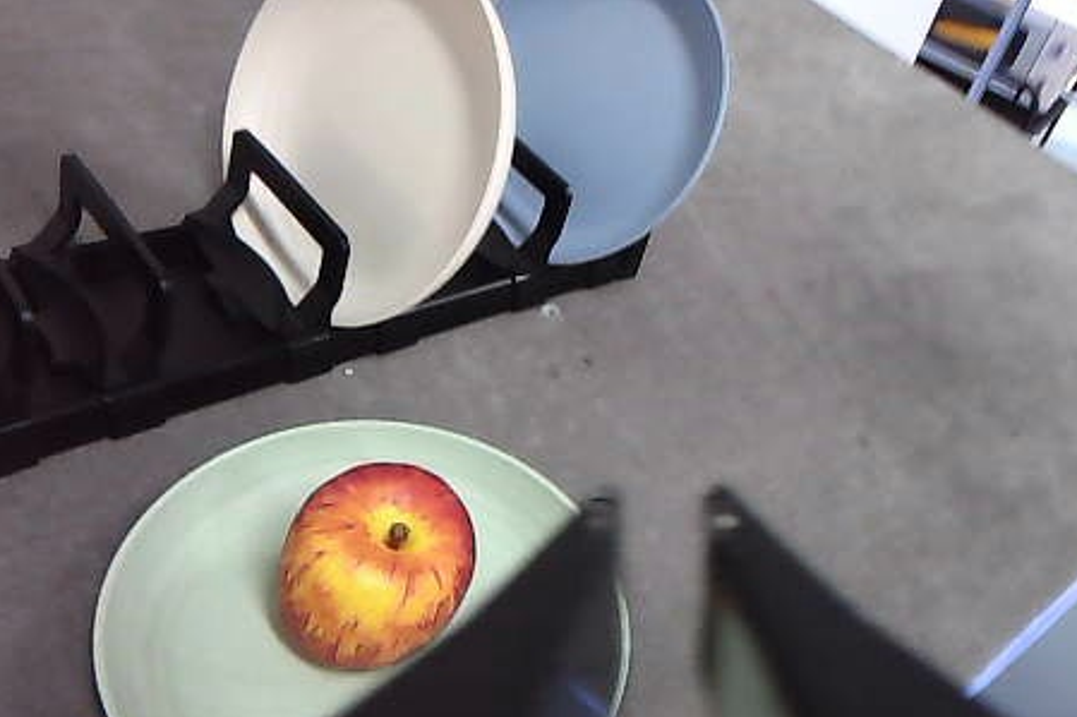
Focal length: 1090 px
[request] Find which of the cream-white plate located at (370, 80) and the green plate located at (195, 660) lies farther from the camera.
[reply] the cream-white plate
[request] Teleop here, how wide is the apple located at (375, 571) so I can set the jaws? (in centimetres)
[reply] about 6.9 cm
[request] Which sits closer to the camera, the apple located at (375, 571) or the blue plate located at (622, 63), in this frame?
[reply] the apple
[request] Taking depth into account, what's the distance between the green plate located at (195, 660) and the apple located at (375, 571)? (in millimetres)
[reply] about 83 mm
